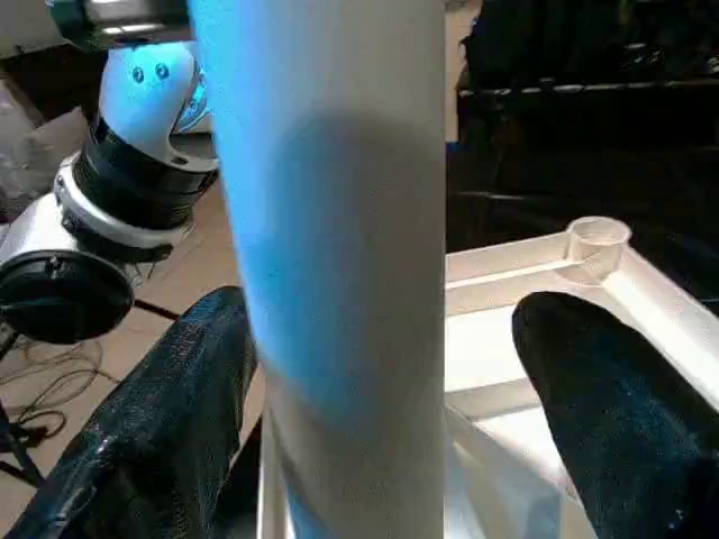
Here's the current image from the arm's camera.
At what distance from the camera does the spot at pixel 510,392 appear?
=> 31.8 cm
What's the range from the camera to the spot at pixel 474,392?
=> 32.1 cm
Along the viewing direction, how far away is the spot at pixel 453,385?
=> 33.9 cm
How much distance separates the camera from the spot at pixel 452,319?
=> 40.5 cm
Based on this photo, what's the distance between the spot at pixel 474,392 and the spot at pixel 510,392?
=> 2.5 cm
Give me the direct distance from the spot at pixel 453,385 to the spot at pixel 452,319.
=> 8.1 cm
